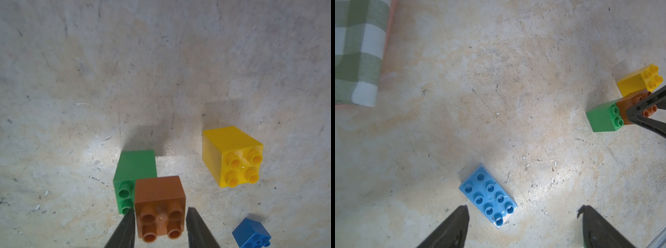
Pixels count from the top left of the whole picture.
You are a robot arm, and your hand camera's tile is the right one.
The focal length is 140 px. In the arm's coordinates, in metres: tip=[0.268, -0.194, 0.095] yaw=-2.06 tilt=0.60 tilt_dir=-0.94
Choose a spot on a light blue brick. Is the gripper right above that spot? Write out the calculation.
Light blue brick: at (488, 197)
Spot straight below the gripper: (501, 177)
Gap right in the picture ≈ -0.017 m
Gap up in the picture ≈ -0.015 m
Picture right, in the arm's axes = (cos(yaw), sin(yaw)) = (cos(-2.06), sin(-2.06)) = (-0.470, -0.883)
Picture up, in the arm's axes = (-sin(yaw), cos(yaw)) = (0.883, -0.470)
Move = gap right × picture right + gap up × picture up = -0.017 × (-0.470, -0.883) + (-0.015) × (0.883, -0.470) = (-0.005, 0.022) m
Goal = tip + move = (0.268, -0.194) + (-0.005, 0.022) = (0.263, -0.172) m
Distance to move = √((-0.005)² + 0.022²) = 0.023 m
Lined up (within 0.02 m)? 0.023 ≥ 0.02, so no
